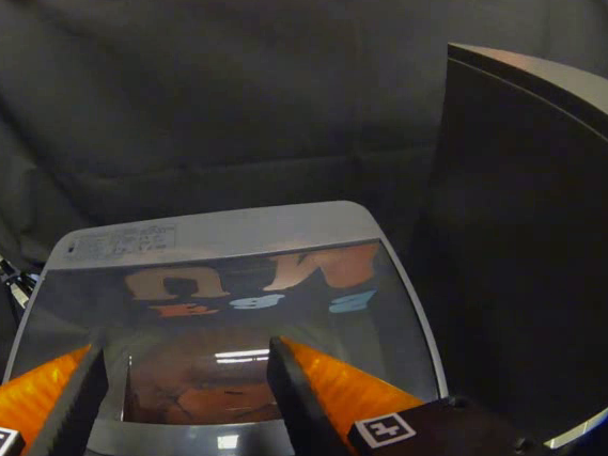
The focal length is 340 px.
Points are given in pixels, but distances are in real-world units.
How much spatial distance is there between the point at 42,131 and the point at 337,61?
1.840 ft

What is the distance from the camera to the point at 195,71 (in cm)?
48.3

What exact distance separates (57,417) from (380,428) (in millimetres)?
99

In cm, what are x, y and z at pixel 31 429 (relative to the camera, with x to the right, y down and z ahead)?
(-7.1, 7.5, 6.1)

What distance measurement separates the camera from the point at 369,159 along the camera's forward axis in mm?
676

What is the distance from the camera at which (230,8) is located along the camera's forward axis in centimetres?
42.6

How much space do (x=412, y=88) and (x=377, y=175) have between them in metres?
0.22

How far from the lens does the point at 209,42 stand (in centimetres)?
45.6

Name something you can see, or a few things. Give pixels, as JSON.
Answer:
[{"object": "lid", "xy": [228, 305]}, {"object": "tall dark panel", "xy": [548, 241]}]

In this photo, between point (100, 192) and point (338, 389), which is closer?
point (338, 389)

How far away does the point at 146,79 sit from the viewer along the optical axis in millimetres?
469

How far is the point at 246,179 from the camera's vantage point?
0.64m

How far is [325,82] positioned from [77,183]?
524 mm

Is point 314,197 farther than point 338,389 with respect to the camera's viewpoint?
Yes

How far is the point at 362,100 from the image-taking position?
0.59m

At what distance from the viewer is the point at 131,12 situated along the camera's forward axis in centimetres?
38.4

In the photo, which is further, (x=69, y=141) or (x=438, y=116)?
(x=438, y=116)

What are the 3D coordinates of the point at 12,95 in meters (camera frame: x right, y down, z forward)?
(-0.498, -0.275, 0.402)
